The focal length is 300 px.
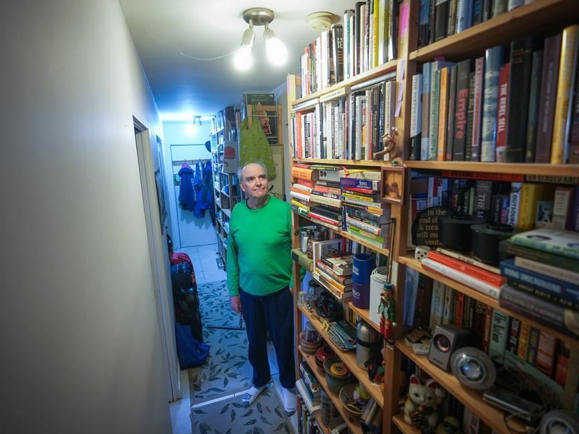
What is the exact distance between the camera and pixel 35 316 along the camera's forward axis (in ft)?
1.47

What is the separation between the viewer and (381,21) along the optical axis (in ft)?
3.38

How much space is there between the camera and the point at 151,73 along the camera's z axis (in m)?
2.43

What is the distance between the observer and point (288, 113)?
1755 mm

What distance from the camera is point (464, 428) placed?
1.00 m

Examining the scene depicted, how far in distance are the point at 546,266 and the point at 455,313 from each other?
44cm

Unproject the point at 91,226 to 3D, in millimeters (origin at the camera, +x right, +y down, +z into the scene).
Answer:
(-499, 24, 728)

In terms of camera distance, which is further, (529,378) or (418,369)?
(418,369)

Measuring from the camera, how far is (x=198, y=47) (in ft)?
6.30

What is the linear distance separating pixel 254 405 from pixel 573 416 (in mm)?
2179

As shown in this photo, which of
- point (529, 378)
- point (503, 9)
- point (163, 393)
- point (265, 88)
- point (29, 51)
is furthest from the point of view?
point (265, 88)

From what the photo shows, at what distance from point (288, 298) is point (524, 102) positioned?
1851 mm

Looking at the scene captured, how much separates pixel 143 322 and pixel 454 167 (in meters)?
1.37

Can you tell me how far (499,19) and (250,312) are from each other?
6.89ft

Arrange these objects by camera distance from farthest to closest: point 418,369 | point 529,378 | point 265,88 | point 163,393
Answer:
1. point 265,88
2. point 163,393
3. point 418,369
4. point 529,378

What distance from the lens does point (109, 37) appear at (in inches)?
41.8

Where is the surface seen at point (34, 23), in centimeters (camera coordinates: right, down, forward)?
(-46, -35, 51)

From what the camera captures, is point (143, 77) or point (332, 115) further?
point (143, 77)

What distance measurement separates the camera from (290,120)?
5.78 ft

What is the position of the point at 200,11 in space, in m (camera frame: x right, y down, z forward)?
(-0.44, -1.01, 1.43)

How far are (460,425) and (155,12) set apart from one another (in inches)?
83.5

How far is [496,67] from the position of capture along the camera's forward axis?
0.75 meters
